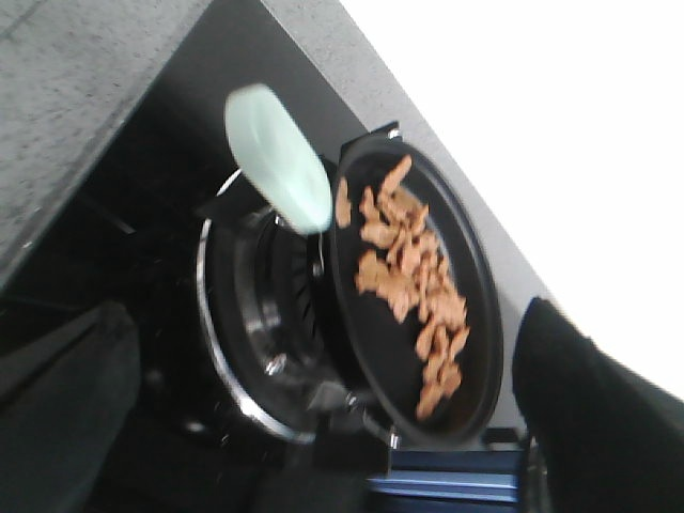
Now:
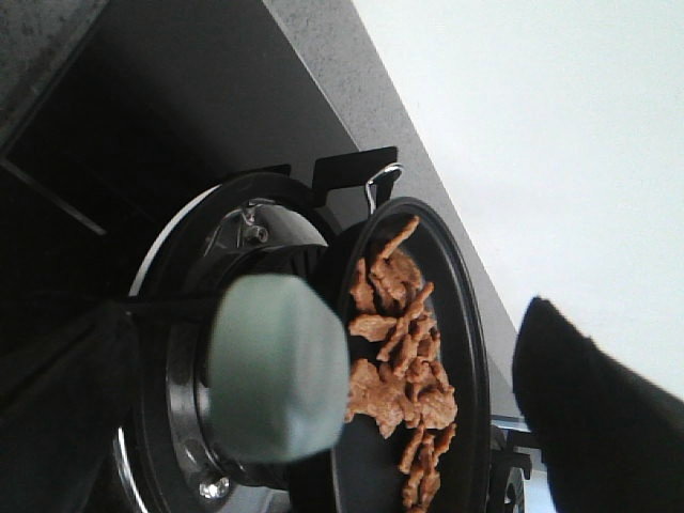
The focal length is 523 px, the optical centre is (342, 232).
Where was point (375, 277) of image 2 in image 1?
[381, 203]
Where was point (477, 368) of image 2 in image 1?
[487, 289]
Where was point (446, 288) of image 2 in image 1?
[447, 220]
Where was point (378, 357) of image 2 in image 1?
[387, 258]
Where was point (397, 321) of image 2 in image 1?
[399, 230]
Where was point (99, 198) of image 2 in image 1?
[182, 156]
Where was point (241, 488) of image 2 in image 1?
[294, 366]
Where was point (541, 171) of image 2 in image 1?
[560, 159]
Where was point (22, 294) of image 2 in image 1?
[138, 206]
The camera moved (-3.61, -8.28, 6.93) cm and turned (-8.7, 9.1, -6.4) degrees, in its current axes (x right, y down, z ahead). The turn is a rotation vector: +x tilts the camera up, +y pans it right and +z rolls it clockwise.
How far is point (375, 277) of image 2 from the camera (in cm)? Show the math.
In image 1: (381, 203)
Lens distortion: small
With the camera's turn undone = (381, 203) rotated by (8.7, -9.1, 6.4) degrees = (305, 122)
Shift in y = 122 - 277 = -155 px
Pixels from centre = 122 - 232 = -110 px
Depth = (focal length * move down - pixels from centre * move ahead) / shift = (523 * (-8.28) - (-110) * 6.93) / (-155) = (-4330.44 - (-762.3)) / (-155) = -3568.14 / (-155) = 23.0 cm
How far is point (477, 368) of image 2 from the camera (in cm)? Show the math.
In image 1: (487, 289)
Lens distortion: small
With the camera's turn undone = (487, 289) rotated by (8.7, -9.1, 6.4) degrees = (397, 220)
Shift in y = 220 - 368 = -148 px
Pixels from centre = 220 - 232 = -12 px
Depth = (focal length * move down - pixels from centre * move ahead) / shift = (523 * (-8.28) - (-12) * 6.93) / (-148) = (-4330.44 - (-83.16)) / (-148) = -4247.28 / (-148) = 28.7 cm
